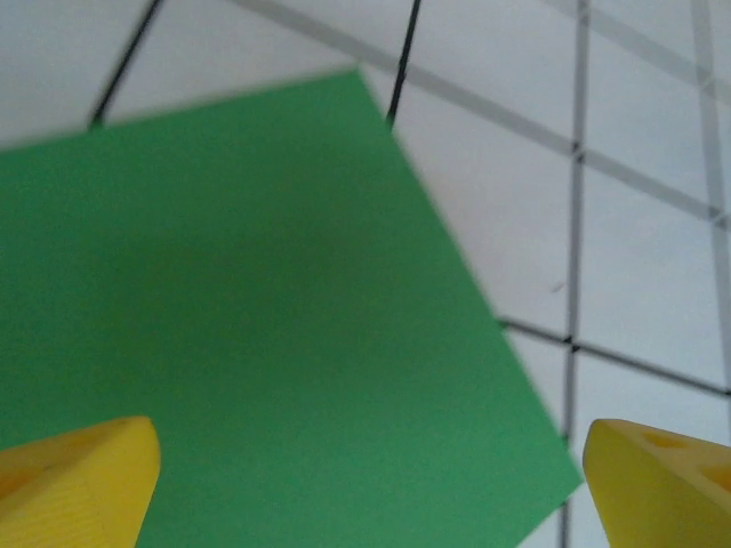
Along the viewing direction, how far away is the spot at pixel (364, 183)?
[A] 9.9 centimeters
[B] 17.7 centimeters
[B]
Along the viewing direction, how far away is the spot at pixel (322, 481)?
[A] 14.2 centimeters
[B] 9.4 centimeters
[A]
Along the viewing direction, how far away is the spot at pixel (334, 266)?
[A] 28.0 centimeters
[B] 16.3 centimeters
[C] 48.3 centimeters
[B]
Along the viewing direction, how far away is the spot at pixel (224, 430)?
[A] 9.1 centimeters
[B] 6.2 centimeters
[C] 13.6 centimeters
[C]
Along the viewing direction, how far away is the spot at pixel (414, 83)?
[A] 13.8 centimeters
[B] 29.3 centimeters
[C] 9.5 centimeters
[D] 20.1 centimeters
[D]
Along the viewing direction, how far away is the spot at pixel (259, 72)?
[A] 25.0 centimeters
[B] 17.5 centimeters
[C] 12.3 centimeters
[B]
